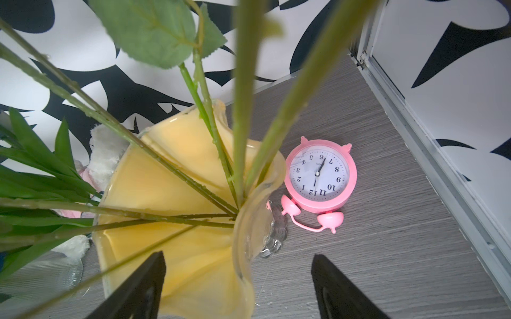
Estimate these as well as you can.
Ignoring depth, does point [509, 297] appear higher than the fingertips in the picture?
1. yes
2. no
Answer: 2
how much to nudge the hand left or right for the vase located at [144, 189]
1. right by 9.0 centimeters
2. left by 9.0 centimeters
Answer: 2
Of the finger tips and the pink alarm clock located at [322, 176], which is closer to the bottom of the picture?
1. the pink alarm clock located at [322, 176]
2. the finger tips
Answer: 2
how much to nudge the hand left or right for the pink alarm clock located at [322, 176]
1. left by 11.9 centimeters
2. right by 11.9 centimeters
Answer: 2
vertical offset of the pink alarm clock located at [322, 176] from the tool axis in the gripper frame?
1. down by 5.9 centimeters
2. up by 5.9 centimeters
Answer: 1
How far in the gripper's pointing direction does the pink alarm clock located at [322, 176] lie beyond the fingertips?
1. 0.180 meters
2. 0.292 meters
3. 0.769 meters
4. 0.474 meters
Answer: 1
